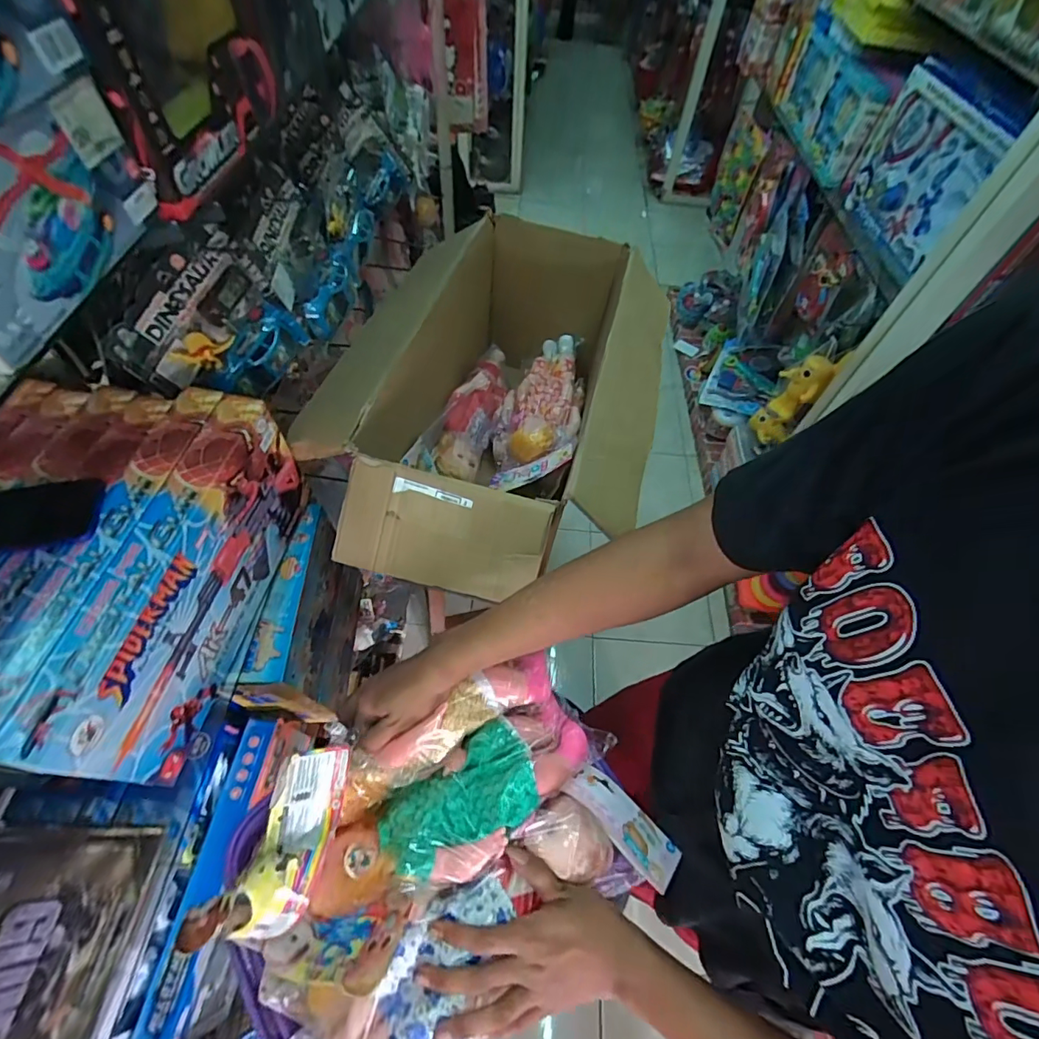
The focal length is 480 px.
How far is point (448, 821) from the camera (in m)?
0.465
